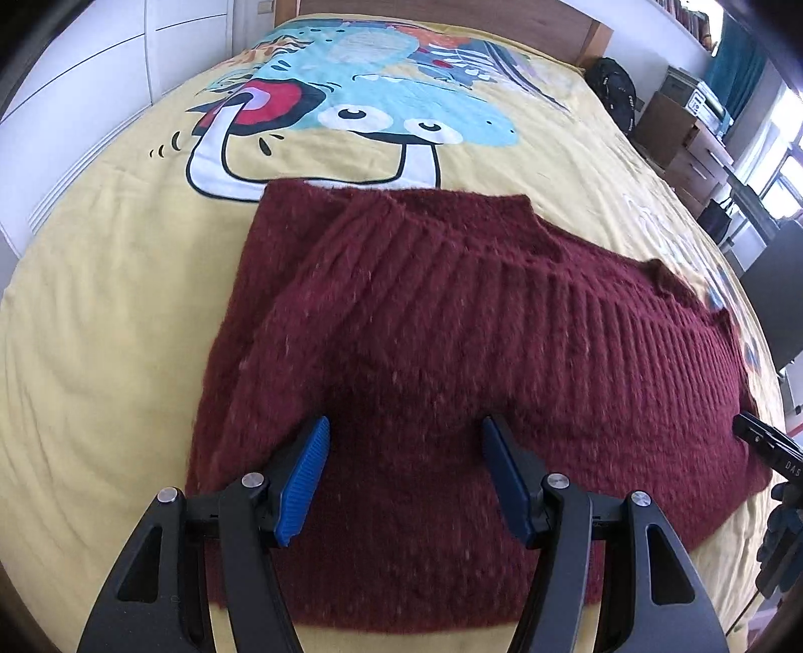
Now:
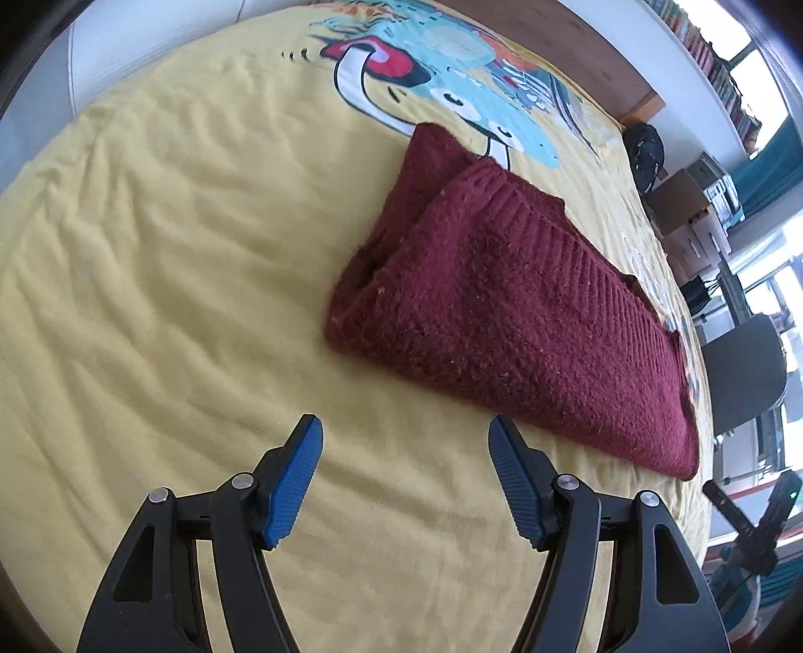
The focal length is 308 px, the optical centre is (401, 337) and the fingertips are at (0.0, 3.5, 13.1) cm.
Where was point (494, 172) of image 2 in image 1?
[375, 216]
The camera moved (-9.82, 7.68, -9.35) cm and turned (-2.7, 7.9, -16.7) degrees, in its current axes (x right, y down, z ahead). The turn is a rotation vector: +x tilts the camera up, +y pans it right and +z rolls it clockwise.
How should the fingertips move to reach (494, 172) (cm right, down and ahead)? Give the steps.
Same point in image 1: (375, 216)
Lens distortion: too large to triangulate
Estimated depth ≈ 24.0 cm
Right of the camera ≈ 8.3 cm
Down from the camera ≈ -14.9 cm
Offset = (right, down, depth) - fingertips = (8.3, -14.9, 24.0) - (0.0, 3.5, 13.1) = (8.3, -18.4, 10.9) cm
Would closing now pinch that exact spot? no
